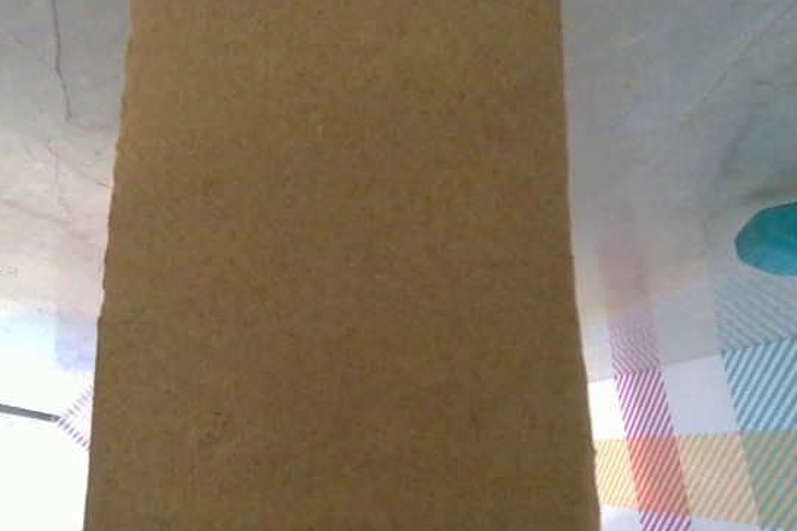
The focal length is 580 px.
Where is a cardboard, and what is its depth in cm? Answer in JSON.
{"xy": [344, 495], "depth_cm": 5.5}
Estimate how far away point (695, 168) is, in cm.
15.3
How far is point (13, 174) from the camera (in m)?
0.131
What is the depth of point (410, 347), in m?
0.057
